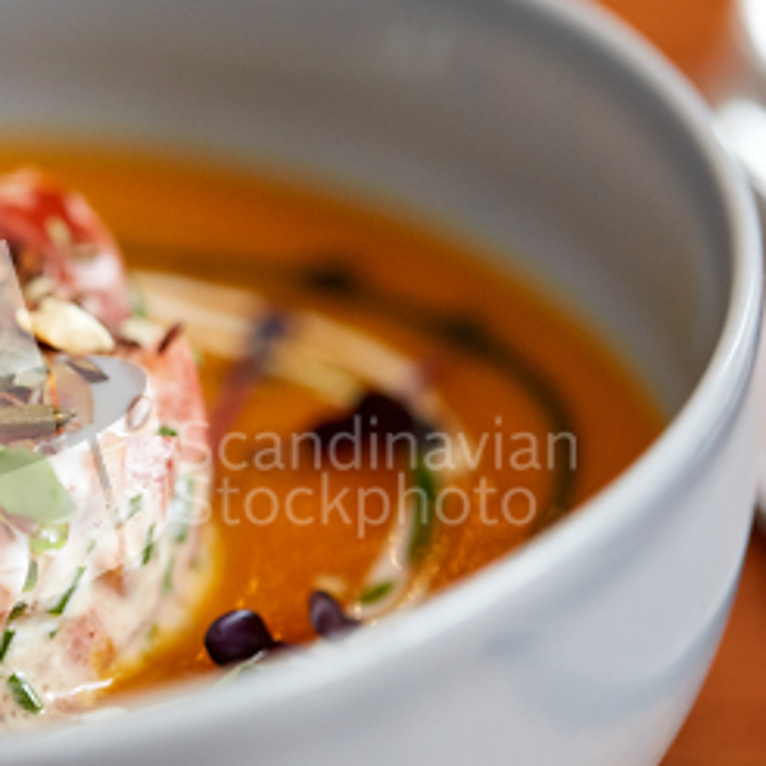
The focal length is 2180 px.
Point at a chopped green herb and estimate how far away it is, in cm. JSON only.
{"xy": [421, 512], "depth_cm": 24.9}
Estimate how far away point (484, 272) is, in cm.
28.3
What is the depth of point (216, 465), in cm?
25.8
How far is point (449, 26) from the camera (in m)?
0.282
